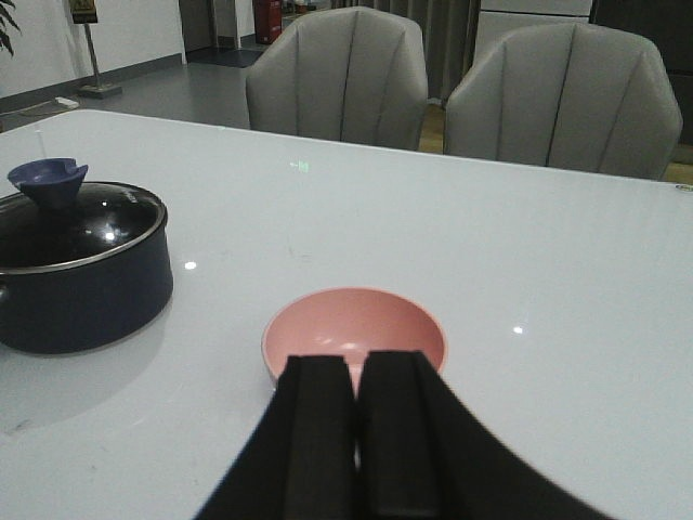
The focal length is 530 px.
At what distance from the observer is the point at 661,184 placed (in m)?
0.805

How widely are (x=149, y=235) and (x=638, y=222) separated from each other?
595 mm

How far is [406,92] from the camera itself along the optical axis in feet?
4.121

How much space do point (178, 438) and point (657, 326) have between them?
0.432 meters

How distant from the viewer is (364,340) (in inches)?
17.41

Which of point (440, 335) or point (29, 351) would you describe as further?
point (29, 351)

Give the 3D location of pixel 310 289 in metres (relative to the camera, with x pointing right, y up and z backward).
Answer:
(-0.034, -0.043, -0.544)

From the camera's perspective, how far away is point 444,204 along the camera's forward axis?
73.4 cm

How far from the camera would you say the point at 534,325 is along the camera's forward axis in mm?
500

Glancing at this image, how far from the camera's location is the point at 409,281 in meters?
0.561

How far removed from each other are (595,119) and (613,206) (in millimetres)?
520

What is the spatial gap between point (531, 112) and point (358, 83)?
43.0cm

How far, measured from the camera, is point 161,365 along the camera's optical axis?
1.454 feet

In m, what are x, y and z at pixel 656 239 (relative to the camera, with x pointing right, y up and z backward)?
(0.380, 0.009, -0.652)

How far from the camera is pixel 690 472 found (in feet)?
1.186

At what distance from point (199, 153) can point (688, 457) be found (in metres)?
0.772

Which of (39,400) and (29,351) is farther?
(29,351)

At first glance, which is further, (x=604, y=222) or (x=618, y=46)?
(x=618, y=46)

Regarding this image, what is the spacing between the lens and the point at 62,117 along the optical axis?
3.443 ft

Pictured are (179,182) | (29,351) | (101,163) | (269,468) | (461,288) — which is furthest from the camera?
(101,163)

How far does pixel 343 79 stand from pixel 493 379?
3.650ft

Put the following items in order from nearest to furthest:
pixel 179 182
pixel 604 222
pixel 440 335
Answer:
pixel 440 335 → pixel 604 222 → pixel 179 182

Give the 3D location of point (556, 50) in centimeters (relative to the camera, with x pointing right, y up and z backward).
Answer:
(47.4, 44.0, -119.9)
